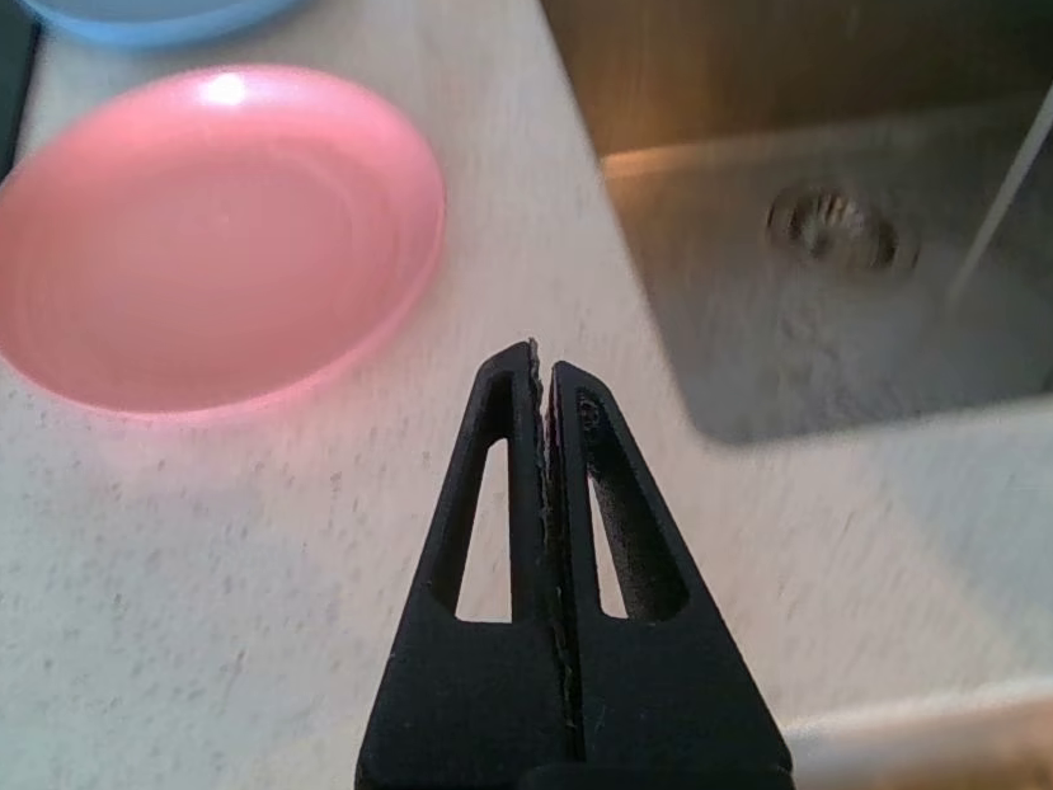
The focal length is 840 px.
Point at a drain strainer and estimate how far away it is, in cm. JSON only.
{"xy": [827, 224], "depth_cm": 65.0}
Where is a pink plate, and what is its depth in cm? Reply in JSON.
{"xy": [206, 249], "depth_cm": 37.8}
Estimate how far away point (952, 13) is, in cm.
65.4
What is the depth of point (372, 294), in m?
0.353
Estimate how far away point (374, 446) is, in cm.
32.2
